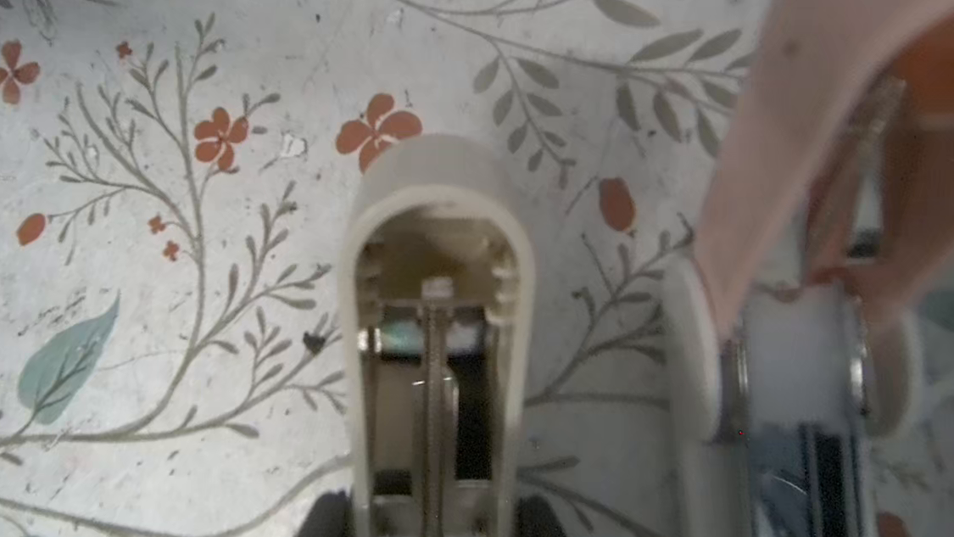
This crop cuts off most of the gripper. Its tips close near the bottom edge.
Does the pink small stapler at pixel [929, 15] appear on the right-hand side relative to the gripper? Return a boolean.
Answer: true
